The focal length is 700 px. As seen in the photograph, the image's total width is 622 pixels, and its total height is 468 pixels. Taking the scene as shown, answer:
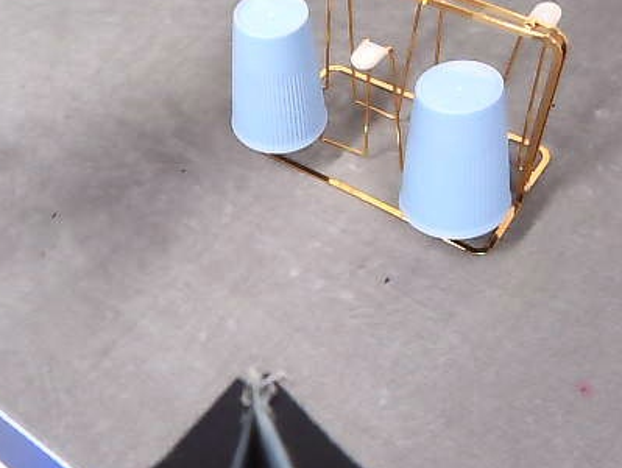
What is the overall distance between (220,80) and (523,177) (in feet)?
0.998

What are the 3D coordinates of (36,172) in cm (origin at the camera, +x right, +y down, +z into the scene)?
(-25.5, -5.7, 64.1)

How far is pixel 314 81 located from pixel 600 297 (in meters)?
0.268

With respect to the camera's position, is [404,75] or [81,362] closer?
[81,362]

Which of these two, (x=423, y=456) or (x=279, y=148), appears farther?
(x=279, y=148)

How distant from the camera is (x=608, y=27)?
700 millimetres

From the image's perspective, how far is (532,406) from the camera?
49.4cm

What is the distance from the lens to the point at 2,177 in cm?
63.9

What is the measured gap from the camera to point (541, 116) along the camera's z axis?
20.06 inches

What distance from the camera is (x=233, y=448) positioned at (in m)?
0.098

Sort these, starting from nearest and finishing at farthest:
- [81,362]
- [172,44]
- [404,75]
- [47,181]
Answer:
[81,362], [47,181], [404,75], [172,44]

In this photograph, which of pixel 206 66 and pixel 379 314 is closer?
pixel 379 314

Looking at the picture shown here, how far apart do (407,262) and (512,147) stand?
14.8cm

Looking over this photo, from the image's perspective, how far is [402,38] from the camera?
0.712 m

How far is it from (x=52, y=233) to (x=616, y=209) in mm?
469

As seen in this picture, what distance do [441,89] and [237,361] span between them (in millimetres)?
242

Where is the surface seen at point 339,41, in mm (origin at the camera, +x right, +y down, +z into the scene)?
(28, -193, 716)

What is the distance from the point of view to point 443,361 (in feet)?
1.695

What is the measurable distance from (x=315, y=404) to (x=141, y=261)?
19.3 cm

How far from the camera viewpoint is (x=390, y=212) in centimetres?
59.3

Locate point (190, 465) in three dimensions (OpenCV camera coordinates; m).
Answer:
(-0.016, 0.031, 0.092)

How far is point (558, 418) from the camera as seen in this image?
48.8cm

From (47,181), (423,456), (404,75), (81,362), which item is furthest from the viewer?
(404,75)
